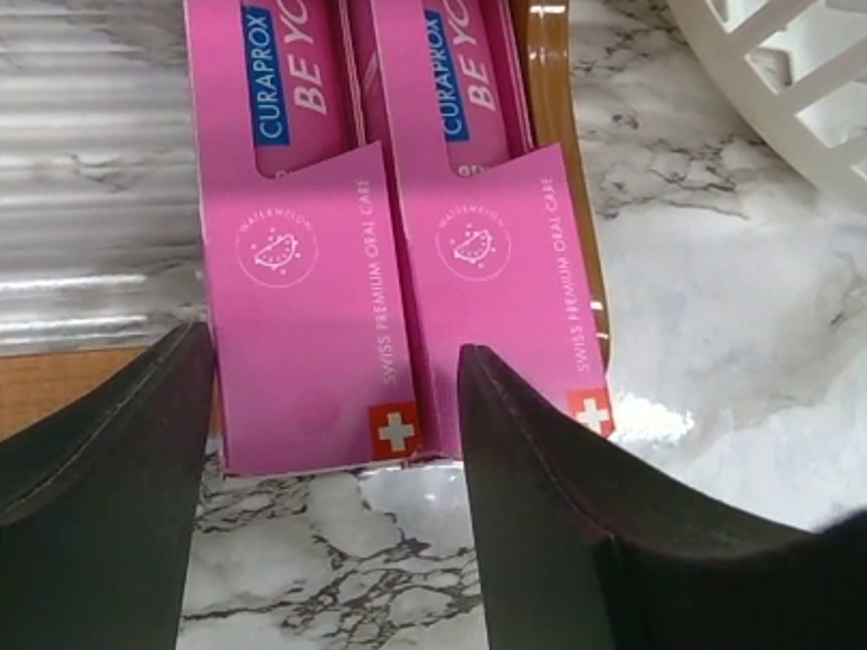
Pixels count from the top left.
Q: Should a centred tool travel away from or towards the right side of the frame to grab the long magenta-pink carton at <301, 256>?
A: away from
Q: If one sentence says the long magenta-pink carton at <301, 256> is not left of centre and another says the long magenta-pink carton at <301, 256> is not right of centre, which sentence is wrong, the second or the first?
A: the first
